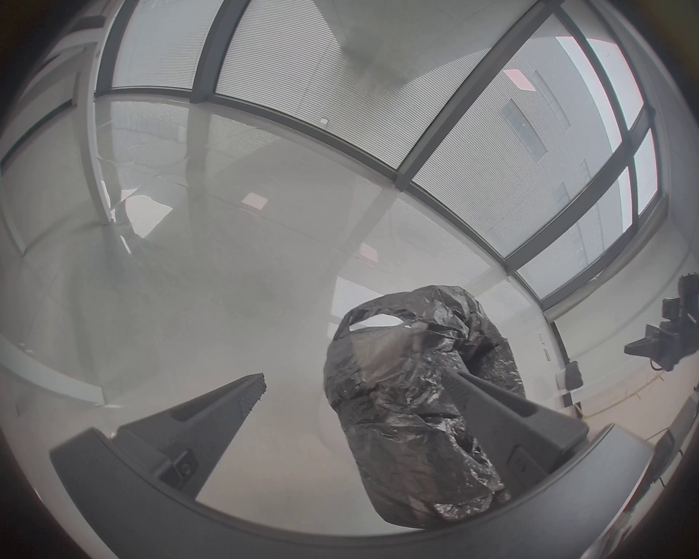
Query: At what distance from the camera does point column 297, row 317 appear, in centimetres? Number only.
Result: 35.4
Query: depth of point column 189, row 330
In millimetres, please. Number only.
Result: 242
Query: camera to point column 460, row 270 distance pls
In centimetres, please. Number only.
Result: 90.1
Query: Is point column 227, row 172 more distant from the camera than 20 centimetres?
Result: Yes
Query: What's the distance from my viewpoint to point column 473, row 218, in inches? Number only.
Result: 51.4
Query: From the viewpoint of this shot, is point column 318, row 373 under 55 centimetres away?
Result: Yes
